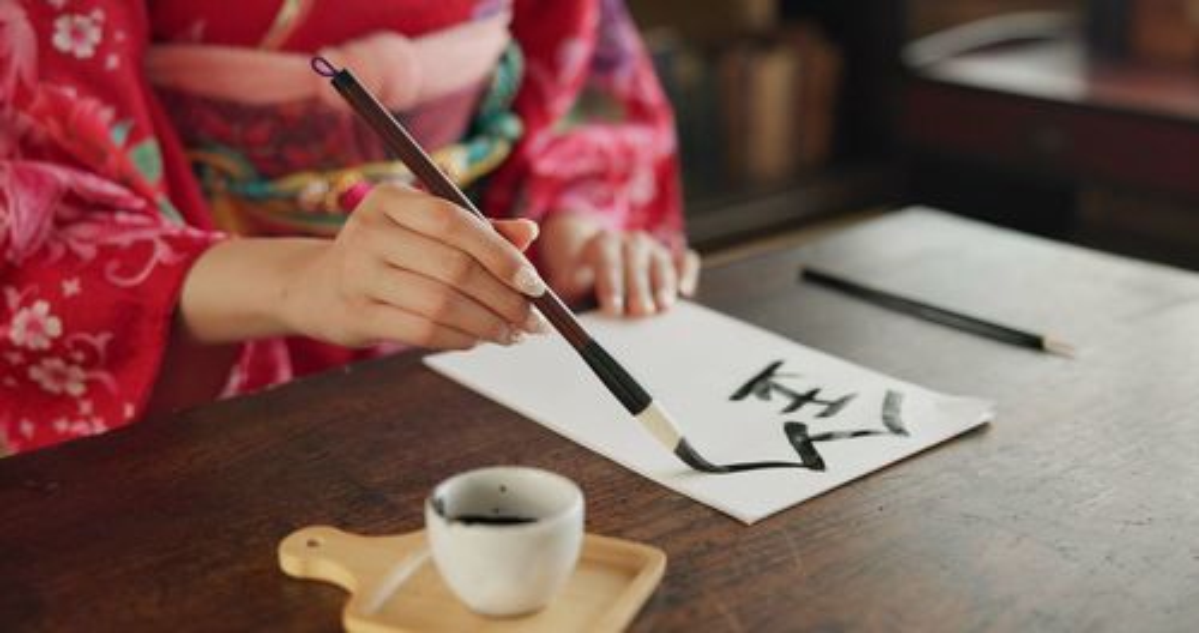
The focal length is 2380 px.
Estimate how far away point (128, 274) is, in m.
1.266
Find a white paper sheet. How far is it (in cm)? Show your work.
Location: (708, 408)
Edges: (425, 360), (981, 423)
Span in pixels = √((981 - 425)² + (423 - 360)²) = 560 px
Real span ≈ 28.5 cm
Depth = focal length × real span / span in pixels = 2380 × 28.5 / 560 = 121.1 cm
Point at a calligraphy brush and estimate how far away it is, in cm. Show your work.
Location: (547, 298)
Edges: (322, 58), (706, 471)
Span in pixels = √((706 - 322)² + (471 - 58)²) = 564 px
Real span ≈ 26.0 cm
Depth = focal length × real span / span in pixels = 2380 × 26.0 / 564 = 109.7 cm
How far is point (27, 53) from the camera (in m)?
1.318
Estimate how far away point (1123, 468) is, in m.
1.115
